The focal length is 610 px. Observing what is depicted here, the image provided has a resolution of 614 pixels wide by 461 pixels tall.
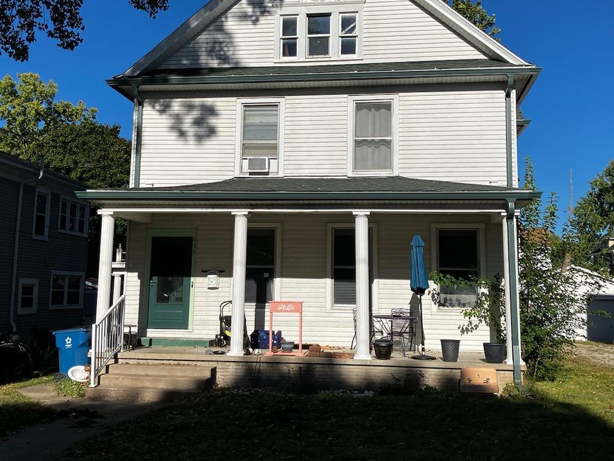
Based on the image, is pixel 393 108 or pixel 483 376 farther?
pixel 393 108

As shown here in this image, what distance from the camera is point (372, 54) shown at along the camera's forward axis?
13662mm

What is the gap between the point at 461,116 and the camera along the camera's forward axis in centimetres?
1302

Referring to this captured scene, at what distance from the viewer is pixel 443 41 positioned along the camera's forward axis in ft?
44.3

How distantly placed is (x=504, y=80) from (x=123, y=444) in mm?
10083

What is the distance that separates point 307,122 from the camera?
13.5 metres

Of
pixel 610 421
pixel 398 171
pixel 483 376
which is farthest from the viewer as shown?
pixel 398 171

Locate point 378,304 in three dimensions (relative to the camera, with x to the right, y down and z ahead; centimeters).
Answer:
(151, 155, 1305)

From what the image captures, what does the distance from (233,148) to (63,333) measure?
5.16 metres

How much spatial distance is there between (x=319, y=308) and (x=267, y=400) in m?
3.26

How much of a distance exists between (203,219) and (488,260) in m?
6.20

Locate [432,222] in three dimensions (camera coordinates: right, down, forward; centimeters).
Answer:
(267, -18, 1315)

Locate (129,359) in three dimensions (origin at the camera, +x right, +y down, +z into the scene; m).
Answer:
(-3.36, 2.43, 11.76)

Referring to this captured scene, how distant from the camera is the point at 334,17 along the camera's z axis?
547 inches

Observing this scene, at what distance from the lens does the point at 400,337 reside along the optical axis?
41.6 ft

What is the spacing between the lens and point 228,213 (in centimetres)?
1276

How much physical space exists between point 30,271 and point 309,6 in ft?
42.0

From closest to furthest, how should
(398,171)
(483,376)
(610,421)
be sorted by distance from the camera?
(610,421) → (483,376) → (398,171)

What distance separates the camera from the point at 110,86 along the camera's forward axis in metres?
13.8

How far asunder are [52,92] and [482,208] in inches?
1324

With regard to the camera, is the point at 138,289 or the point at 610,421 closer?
the point at 610,421

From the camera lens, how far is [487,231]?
1302 cm

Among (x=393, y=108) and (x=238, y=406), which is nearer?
(x=238, y=406)
